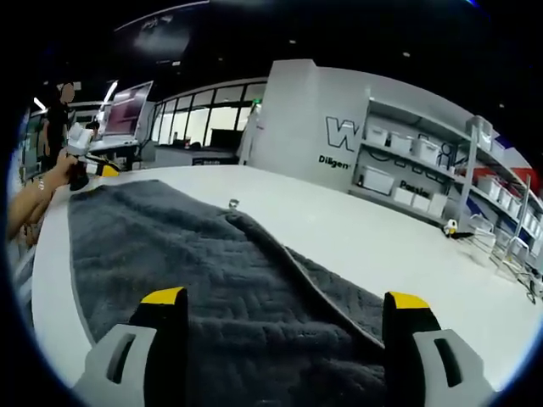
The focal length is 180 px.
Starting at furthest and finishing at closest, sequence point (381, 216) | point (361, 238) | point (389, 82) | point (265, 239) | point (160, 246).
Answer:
point (389, 82) > point (381, 216) > point (361, 238) > point (265, 239) > point (160, 246)

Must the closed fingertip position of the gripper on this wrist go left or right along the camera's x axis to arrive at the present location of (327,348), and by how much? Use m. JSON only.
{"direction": "right", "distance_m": 0.027}

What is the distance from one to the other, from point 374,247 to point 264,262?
259mm

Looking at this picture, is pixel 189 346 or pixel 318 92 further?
pixel 318 92

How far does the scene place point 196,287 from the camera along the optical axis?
15.8 cm

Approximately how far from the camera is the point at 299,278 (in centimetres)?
20.3

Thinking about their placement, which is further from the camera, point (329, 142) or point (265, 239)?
point (329, 142)

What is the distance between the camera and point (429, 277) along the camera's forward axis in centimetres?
25.3

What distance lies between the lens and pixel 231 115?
149.46 inches

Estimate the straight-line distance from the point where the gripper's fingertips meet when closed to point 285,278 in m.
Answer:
0.082

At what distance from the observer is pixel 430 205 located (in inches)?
66.18

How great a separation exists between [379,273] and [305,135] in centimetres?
271.5

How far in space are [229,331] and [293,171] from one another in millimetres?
2835

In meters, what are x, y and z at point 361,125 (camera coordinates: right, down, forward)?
(1.158, -1.275, 2.261)

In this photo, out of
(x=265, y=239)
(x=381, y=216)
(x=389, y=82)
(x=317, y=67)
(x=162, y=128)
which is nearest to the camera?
(x=265, y=239)

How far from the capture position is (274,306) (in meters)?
0.160

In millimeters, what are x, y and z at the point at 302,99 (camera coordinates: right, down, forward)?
(316, -1804, 2464)

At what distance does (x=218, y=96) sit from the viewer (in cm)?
381.2

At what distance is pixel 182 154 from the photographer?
208.4cm

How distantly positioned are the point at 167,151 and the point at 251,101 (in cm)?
235.3

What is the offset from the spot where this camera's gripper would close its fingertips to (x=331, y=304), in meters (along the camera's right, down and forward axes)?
(0.038, 0.039, 0.033)

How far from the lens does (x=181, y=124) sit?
458.7 centimetres

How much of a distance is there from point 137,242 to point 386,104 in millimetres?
2371

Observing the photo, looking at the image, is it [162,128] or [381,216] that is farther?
[162,128]

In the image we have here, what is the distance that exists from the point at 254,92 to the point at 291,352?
14.469 feet

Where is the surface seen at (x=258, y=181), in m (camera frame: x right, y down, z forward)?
(-0.103, -0.128, 0.751)

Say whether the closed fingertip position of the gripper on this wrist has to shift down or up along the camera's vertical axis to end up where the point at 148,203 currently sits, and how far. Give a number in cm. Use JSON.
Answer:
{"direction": "up", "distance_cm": 7.2}
